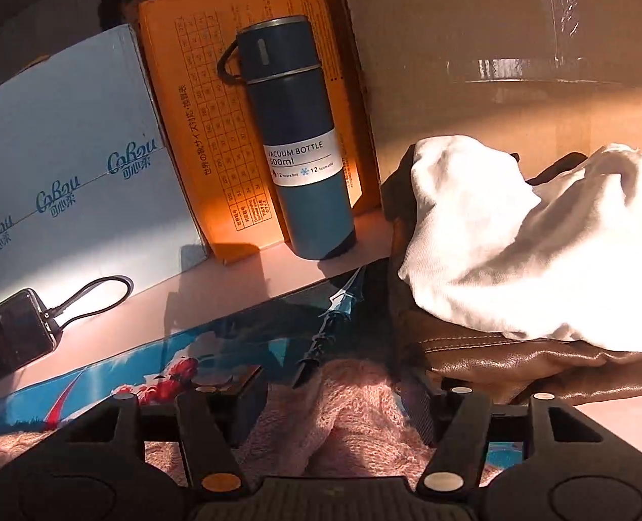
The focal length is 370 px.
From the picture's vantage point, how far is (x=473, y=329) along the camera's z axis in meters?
0.18

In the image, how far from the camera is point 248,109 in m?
0.34

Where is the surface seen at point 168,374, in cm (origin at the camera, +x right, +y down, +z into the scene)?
(-11.7, 8.6, 26.4)

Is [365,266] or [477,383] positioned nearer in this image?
[477,383]

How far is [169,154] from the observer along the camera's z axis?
0.35 m

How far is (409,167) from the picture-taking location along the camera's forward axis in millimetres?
341

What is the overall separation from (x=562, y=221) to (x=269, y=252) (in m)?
0.28

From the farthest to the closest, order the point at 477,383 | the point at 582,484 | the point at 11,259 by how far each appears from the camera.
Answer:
the point at 11,259 > the point at 477,383 > the point at 582,484

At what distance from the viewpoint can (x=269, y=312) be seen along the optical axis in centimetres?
30.7

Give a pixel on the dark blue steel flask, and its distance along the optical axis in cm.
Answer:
(301,148), 30.4 cm

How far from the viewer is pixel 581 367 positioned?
0.17 metres

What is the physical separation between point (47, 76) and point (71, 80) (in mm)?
27

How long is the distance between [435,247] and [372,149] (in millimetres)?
223

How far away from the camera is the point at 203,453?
64 millimetres

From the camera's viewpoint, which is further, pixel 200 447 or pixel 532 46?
pixel 532 46

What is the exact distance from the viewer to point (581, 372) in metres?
0.17

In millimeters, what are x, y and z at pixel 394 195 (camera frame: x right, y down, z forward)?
(72, -65, 368)

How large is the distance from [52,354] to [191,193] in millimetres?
233
